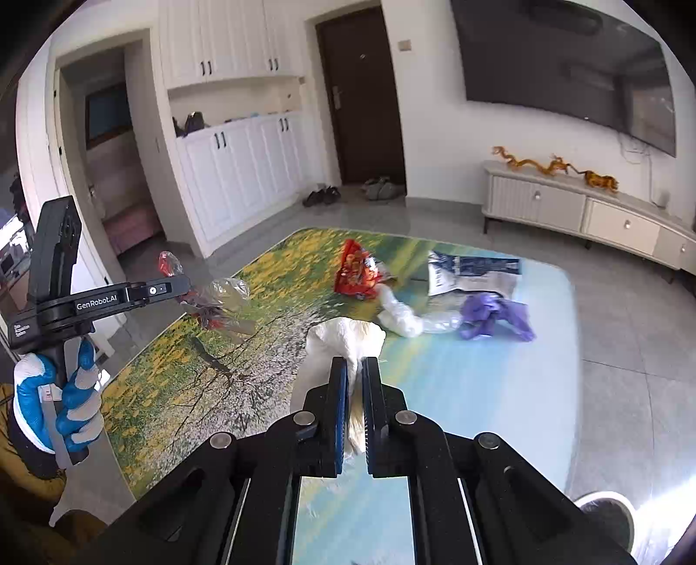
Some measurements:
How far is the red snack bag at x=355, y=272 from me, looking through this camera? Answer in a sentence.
From where the picture was taken, the red snack bag at x=355, y=272 is about 15 in away.

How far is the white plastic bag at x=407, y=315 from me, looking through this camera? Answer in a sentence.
From where the picture was taken, the white plastic bag at x=407, y=315 is about 11 in away.

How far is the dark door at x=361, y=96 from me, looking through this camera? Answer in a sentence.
From where the picture was taken, the dark door at x=361, y=96 is about 81 in away.

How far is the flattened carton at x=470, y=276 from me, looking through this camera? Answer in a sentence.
From where the picture was taken, the flattened carton at x=470, y=276 is about 13 in away.

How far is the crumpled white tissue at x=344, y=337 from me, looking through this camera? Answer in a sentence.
From where the picture was taken, the crumpled white tissue at x=344, y=337 is about 5 in away.

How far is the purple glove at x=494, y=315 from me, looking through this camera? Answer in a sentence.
From where the picture was taken, the purple glove at x=494, y=315 is about 11 in away.

